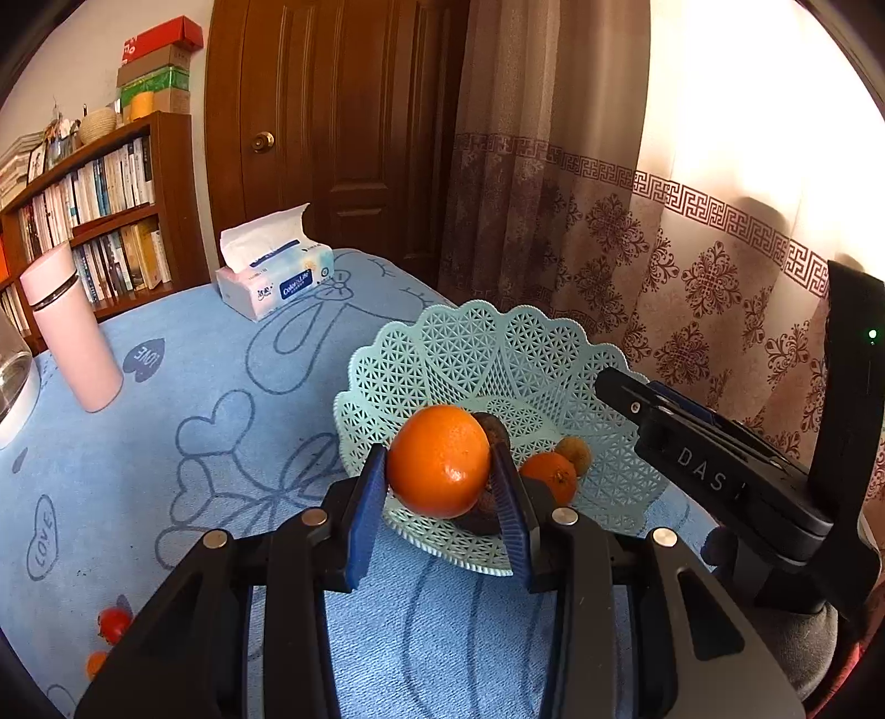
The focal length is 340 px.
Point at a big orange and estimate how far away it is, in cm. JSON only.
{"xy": [437, 458], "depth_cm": 10.3}
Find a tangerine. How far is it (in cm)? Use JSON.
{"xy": [551, 468], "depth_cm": 18.5}
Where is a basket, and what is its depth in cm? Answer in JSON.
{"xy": [526, 368], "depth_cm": 27.9}
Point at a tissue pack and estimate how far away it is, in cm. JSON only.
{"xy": [271, 260], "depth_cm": 34.0}
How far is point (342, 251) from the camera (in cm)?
48.2
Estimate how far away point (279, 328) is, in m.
0.32
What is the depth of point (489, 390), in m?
0.28
